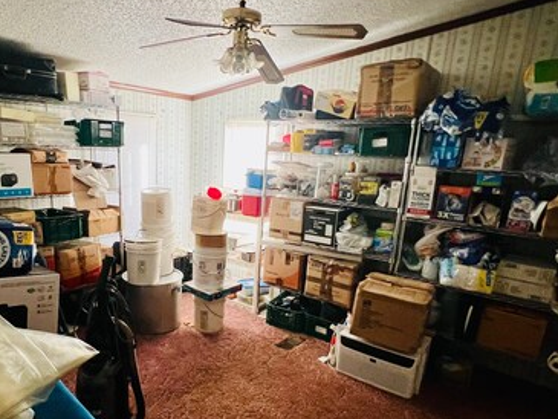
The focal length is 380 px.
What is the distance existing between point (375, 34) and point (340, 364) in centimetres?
243

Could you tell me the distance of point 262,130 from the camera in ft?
14.2

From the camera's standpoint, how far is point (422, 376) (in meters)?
2.66

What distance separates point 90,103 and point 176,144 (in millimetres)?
1553

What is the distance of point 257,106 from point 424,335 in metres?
2.73

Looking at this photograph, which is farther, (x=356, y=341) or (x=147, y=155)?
(x=147, y=155)

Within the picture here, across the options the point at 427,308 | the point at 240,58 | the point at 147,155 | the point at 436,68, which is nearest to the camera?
the point at 240,58

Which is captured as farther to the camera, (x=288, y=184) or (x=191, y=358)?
(x=288, y=184)

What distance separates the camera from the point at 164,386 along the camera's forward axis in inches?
88.3

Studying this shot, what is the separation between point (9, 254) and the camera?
2.02 m

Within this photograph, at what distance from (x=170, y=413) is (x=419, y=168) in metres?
2.21

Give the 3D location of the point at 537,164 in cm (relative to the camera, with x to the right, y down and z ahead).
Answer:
(143, -23, 253)

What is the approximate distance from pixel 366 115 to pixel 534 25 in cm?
106

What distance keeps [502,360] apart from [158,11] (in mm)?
3279

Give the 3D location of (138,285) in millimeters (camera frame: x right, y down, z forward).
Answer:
(-1126, 606, 2849)

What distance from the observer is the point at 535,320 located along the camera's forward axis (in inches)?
97.9

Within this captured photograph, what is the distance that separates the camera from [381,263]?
3216 mm

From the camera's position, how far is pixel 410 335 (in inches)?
95.7

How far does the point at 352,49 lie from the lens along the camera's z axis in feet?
11.3

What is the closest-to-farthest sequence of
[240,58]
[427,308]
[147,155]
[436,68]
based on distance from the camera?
[240,58], [427,308], [436,68], [147,155]

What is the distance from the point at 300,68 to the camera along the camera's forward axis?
3.80 meters

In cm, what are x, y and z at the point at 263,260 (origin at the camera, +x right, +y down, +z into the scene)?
(-17, 48, 342)

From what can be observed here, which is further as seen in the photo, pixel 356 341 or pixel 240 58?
pixel 356 341
